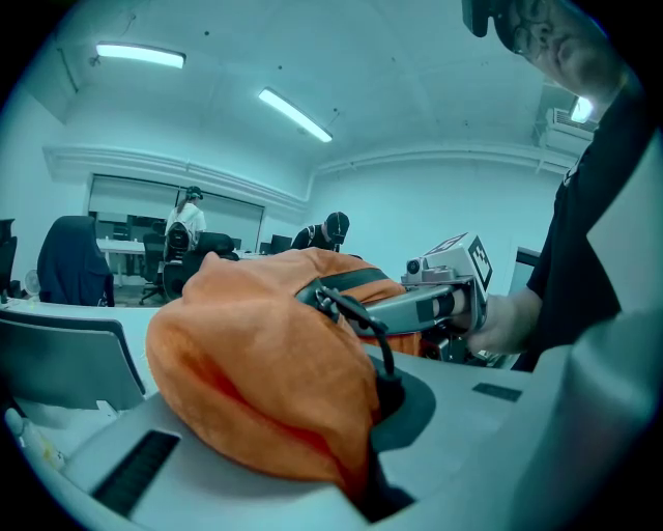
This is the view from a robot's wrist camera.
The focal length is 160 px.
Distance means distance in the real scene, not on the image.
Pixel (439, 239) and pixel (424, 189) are 2.7 ft apart.
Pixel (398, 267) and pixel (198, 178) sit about 12.2 ft from each other.
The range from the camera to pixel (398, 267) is 7.5 ft.
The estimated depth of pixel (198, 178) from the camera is 6.7 ft.
